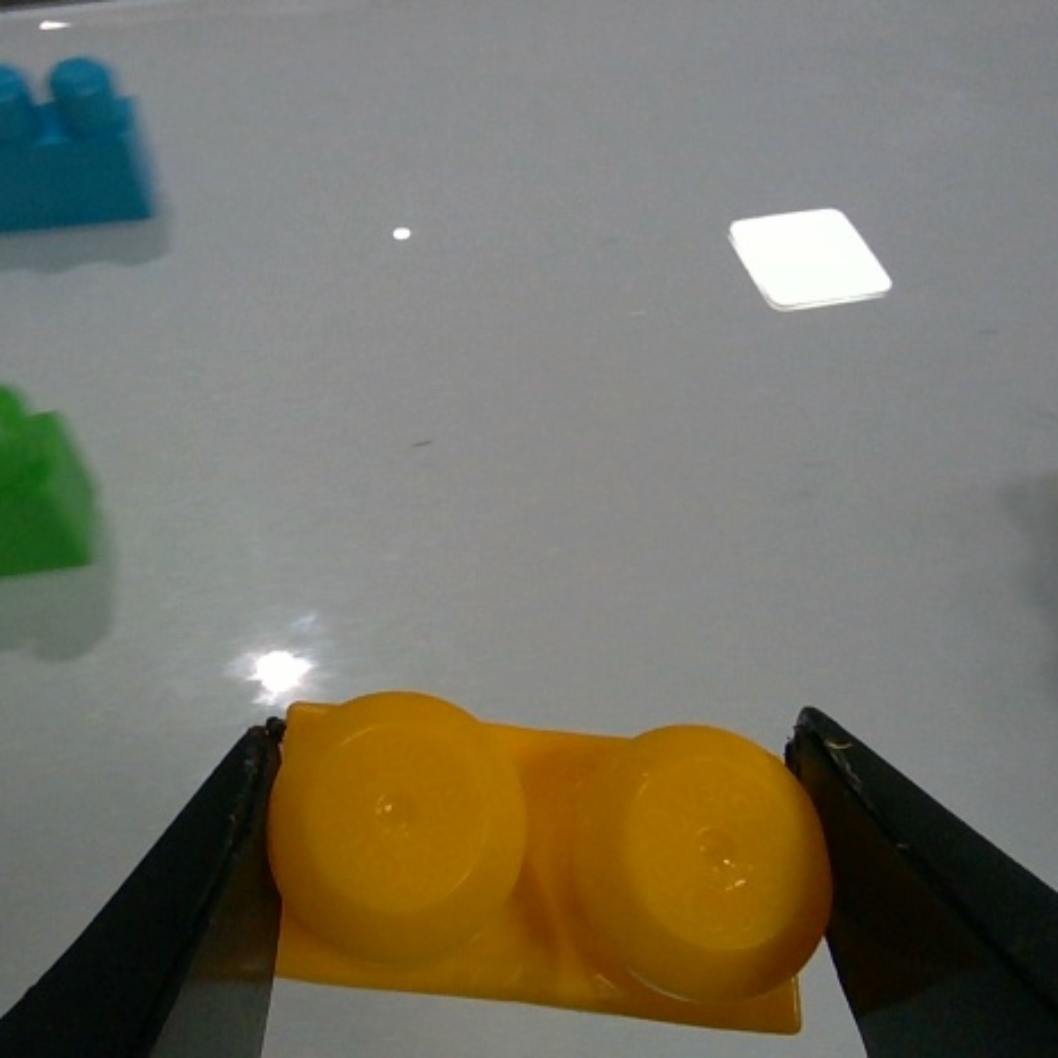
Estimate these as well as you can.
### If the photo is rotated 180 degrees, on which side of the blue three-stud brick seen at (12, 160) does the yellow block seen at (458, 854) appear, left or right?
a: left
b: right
a

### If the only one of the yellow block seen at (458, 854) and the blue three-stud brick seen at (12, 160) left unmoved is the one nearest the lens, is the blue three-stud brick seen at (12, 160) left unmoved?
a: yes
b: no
b

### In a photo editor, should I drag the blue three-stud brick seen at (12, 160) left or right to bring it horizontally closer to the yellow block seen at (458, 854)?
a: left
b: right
b

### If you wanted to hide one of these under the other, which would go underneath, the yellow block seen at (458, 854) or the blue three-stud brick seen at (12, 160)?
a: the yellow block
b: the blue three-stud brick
a

